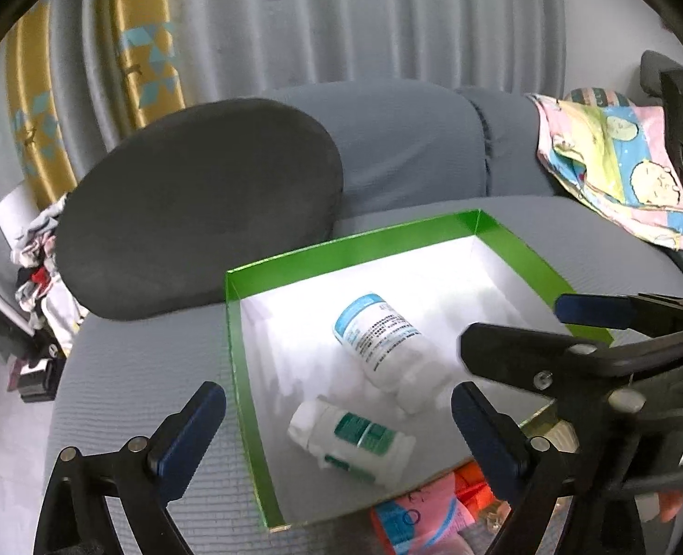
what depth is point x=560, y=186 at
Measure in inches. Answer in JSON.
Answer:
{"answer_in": 19.3}
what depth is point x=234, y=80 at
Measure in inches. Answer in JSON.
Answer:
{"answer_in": 25.2}
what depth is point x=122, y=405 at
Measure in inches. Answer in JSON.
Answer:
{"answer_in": 7.9}
